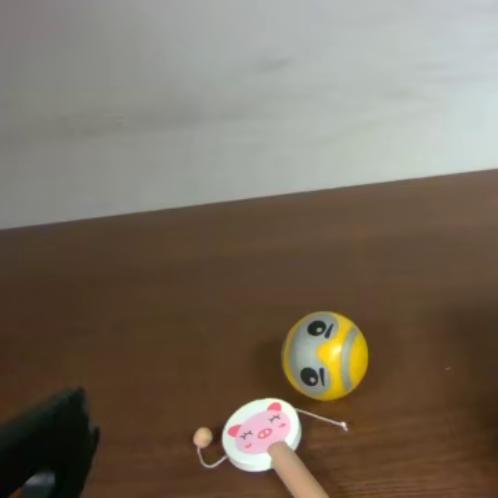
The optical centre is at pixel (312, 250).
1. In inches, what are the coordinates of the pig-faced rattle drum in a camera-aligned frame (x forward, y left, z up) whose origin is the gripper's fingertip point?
(7.4, 1.2, -3.1)
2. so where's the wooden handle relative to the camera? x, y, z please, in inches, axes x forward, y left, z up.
(9.9, 0.4, -5.0)
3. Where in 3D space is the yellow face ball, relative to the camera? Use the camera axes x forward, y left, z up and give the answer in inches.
(11.1, -0.4, -2.4)
